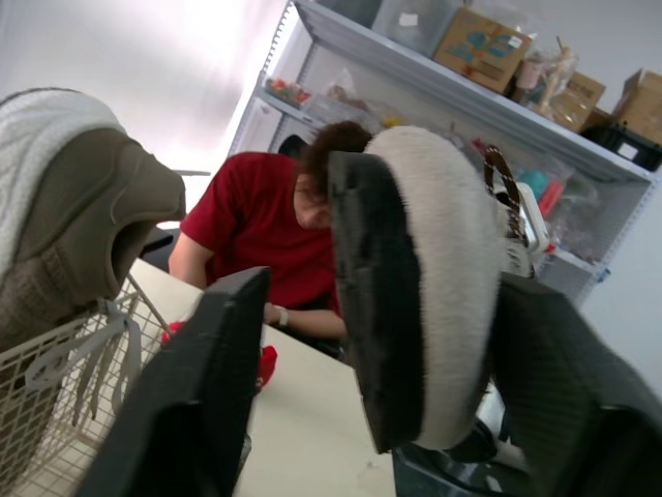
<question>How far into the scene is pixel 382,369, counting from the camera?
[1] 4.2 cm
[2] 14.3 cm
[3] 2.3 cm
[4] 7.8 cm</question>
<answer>4</answer>
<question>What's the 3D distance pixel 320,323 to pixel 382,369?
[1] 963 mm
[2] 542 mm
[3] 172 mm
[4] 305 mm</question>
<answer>1</answer>
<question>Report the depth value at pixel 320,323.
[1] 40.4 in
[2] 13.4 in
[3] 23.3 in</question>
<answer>1</answer>
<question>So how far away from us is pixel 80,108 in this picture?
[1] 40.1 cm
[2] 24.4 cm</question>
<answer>2</answer>
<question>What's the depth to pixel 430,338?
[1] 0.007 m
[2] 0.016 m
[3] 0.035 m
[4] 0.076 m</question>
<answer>4</answer>
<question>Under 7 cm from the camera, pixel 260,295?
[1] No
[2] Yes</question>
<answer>1</answer>
